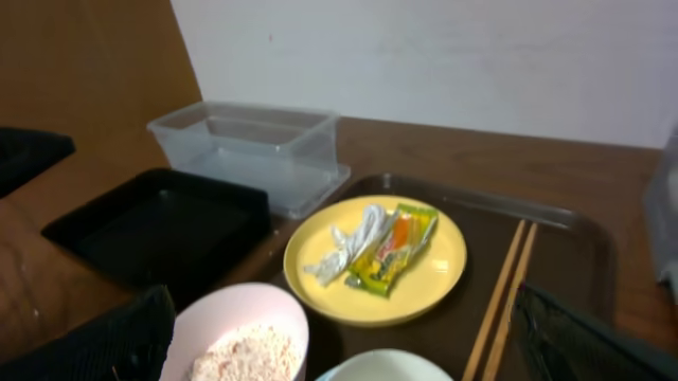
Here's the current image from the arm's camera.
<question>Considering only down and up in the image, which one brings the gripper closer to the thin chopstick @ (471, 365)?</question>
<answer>down</answer>
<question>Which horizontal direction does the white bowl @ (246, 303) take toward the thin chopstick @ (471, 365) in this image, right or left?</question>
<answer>right</answer>
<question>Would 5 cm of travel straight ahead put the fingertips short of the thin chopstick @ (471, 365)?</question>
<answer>yes</answer>
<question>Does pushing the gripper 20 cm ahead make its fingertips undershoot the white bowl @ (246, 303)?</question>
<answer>no</answer>
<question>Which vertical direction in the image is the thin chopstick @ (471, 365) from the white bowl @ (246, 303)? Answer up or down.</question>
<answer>down</answer>
